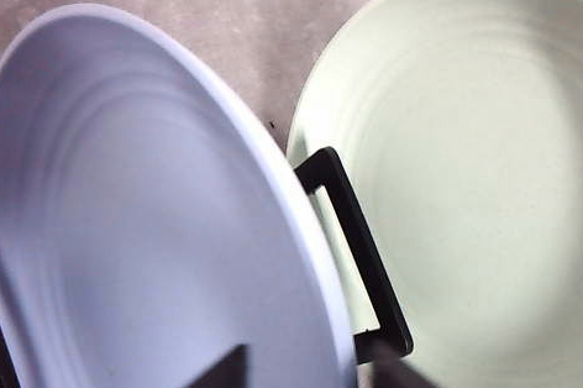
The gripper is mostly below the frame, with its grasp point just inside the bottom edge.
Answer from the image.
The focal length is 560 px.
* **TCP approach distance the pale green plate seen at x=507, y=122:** 0.136 m
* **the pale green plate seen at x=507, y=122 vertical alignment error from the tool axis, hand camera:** up by 0.037 m
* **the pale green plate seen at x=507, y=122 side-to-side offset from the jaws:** right by 0.082 m
